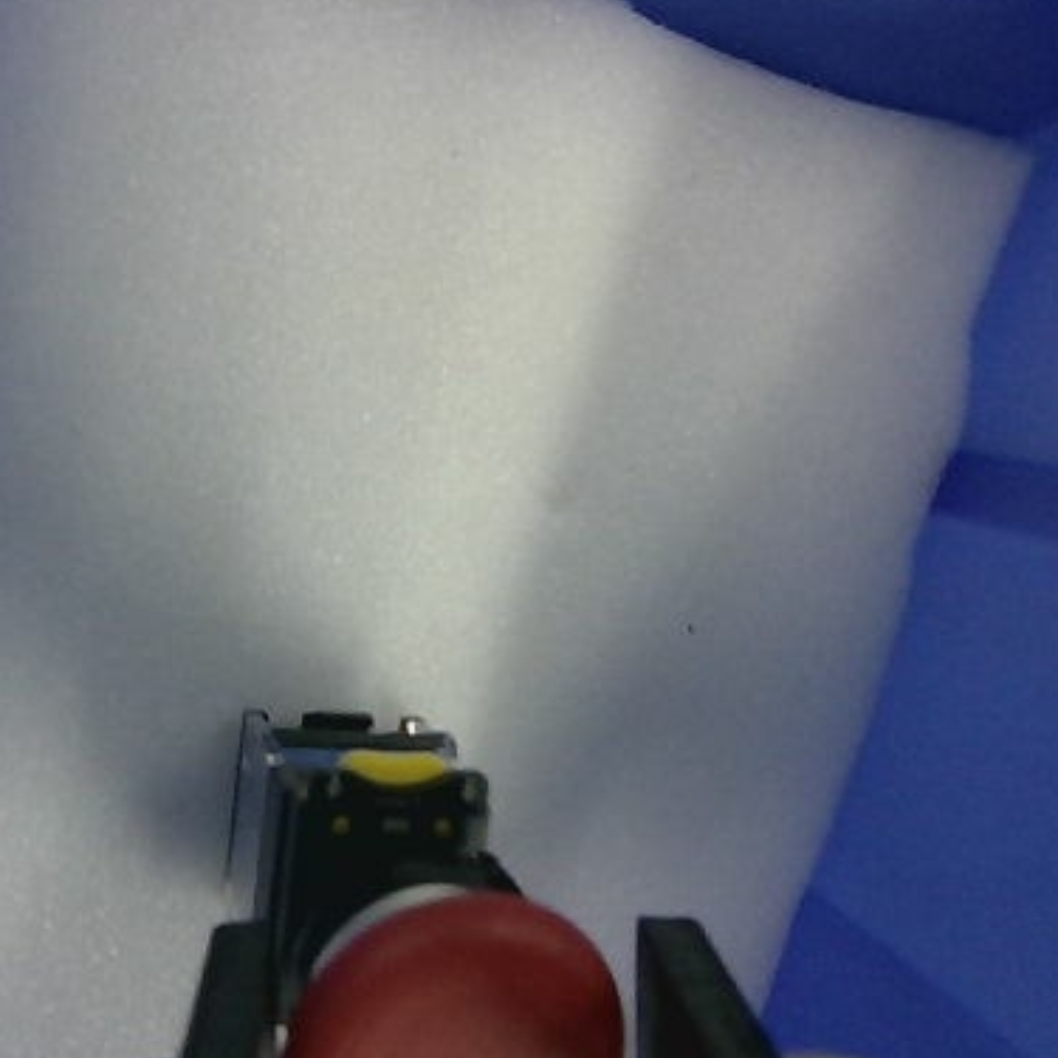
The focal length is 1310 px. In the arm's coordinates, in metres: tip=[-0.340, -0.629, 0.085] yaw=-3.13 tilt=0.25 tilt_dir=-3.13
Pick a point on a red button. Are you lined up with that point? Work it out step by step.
Red button: at (455, 1042)
Going straight down, the gripper lands at: (454, 994)
Gap right in the image ≈ -0.008 m
Gap up in the image ≈ 0.007 m (measured parallel to the ground, though from here the point appears below the landing spot)
Image right, in the arm's axes = (cos(yaw), sin(yaw)) = (cos(-3.13), sin(-3.13)) = (-1.000, -0.012)
Image up, in the arm's axes = (-sin(yaw), cos(yaw)) = (0.012, -1.000)
Move = gap right × image right + gap up × image up = -0.008 × (-1.000, -0.012) + 0.007 × (0.012, -1.000) = (0.008, -0.007) m
New position = tip + move = (-0.340, -0.629) + (0.008, -0.007) = (-0.332, -0.636) m
Distance to move = √(0.008² + (-0.007)²) = 0.011 m
Lined up (within 0.02 m)? 0.011 < 0.02, so yes
